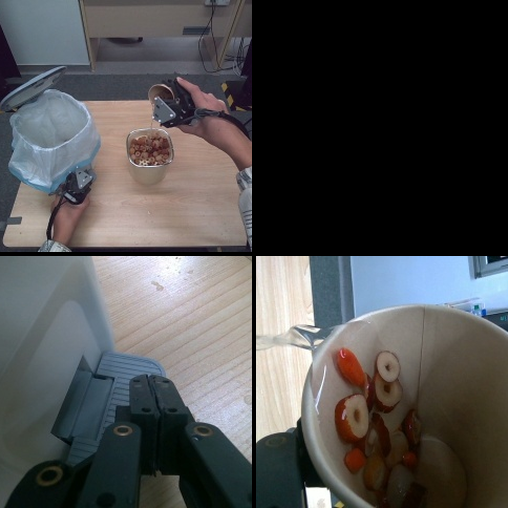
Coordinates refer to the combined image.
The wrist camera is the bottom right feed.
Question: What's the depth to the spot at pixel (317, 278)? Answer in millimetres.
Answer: 1421 millimetres.

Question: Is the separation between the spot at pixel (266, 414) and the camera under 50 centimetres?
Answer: Yes.

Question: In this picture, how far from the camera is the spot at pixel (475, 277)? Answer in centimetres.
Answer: 126.5 centimetres.

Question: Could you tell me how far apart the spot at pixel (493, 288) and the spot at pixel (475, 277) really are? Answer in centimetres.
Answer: 12.6 centimetres.

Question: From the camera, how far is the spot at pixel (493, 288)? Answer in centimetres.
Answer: 123.2 centimetres.

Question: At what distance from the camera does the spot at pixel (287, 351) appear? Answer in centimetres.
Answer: 43.1 centimetres.

